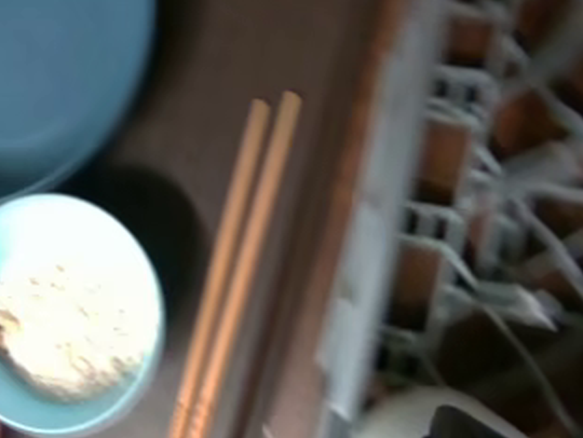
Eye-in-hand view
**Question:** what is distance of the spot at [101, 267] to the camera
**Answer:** 31.5 cm

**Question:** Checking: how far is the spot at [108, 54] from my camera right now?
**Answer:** 33.3 cm

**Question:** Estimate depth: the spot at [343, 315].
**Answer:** 23.8 cm

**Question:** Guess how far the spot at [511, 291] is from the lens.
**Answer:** 30.5 cm

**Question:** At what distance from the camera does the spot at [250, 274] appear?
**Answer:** 32.1 cm

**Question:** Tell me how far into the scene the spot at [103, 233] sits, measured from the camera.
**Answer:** 29.7 cm

